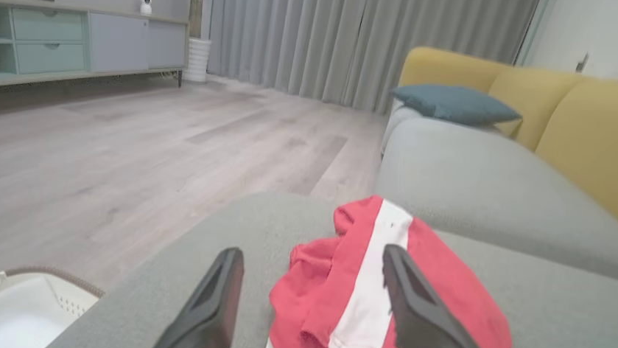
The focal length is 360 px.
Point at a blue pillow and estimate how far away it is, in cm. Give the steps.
Location: (462, 105)
Edge pixels: (392, 91), (520, 117)
Apparent size = √((520 − 392)² + (117 − 91)²) = 131 px
Real size ≈ 63.1 cm
Distance from the camera = focal length × real size ÷ apparent size = 360 × 63.1 ÷ 131 = 173.4 cm
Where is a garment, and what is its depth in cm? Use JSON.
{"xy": [331, 338], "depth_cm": 26.2}
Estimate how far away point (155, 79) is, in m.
3.052
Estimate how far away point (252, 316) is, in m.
0.300
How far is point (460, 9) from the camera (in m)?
3.198
